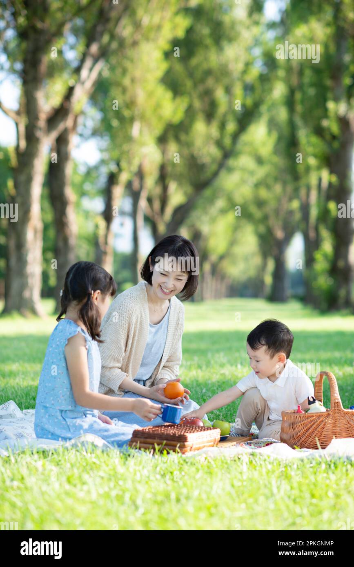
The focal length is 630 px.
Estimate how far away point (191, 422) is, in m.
4.520
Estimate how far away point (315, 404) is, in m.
4.516
